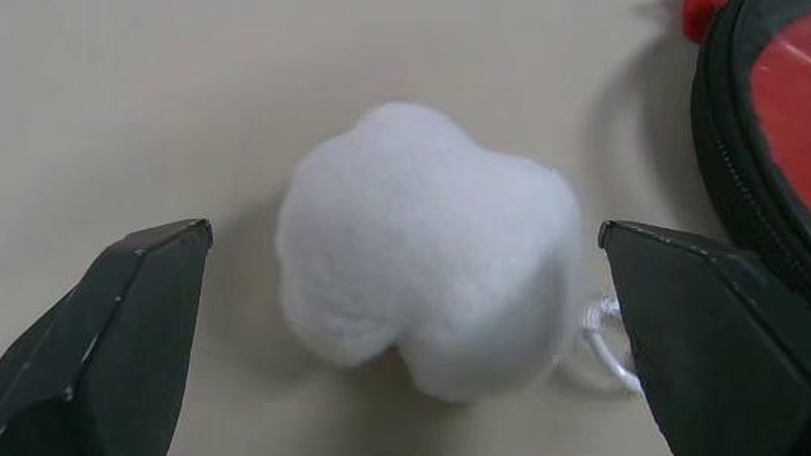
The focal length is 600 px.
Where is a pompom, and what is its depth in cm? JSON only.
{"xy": [426, 248], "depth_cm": 10.2}
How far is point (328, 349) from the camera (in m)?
0.112
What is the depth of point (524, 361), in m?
0.107
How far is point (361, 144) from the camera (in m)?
0.108
